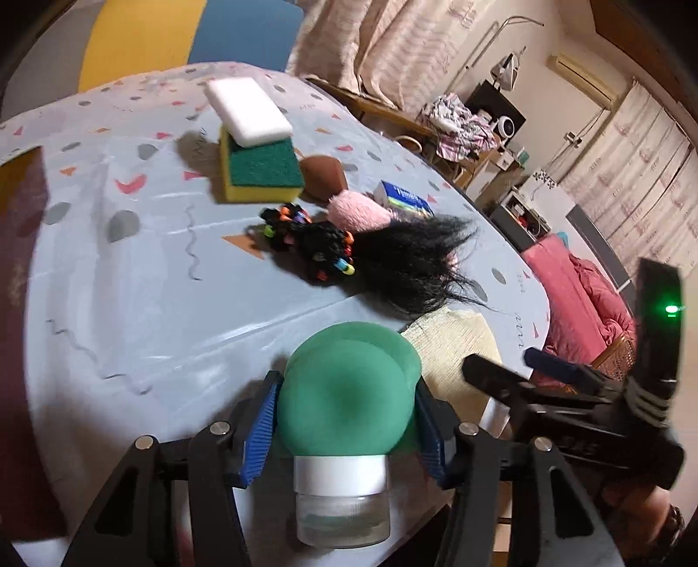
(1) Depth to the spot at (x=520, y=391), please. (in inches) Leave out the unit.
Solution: 4.1
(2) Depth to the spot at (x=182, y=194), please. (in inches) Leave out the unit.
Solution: 7.4
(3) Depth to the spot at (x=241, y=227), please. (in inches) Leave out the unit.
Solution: 7.7
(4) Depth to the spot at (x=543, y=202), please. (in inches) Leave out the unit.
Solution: 79.5
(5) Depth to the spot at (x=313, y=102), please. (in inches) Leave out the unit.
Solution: 18.4
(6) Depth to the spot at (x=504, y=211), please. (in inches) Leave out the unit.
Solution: 86.3
